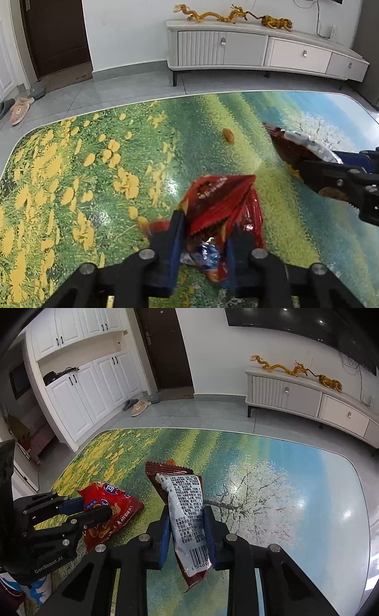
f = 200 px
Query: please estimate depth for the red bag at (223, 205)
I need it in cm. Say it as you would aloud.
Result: Ten centimetres
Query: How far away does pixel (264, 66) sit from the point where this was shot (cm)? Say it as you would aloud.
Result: One hundred twenty-two centimetres
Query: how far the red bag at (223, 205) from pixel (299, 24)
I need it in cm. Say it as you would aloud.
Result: One hundred eighty-one centimetres
